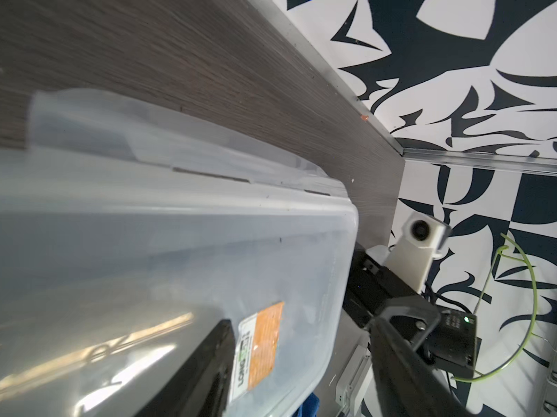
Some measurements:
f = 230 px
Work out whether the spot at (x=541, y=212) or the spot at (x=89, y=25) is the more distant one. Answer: spot at (x=541, y=212)
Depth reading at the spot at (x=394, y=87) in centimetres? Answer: 36.7
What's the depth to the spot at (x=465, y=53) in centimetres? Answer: 26.0
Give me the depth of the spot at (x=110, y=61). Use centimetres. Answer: 14.0
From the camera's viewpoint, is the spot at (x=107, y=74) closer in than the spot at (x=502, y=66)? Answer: yes
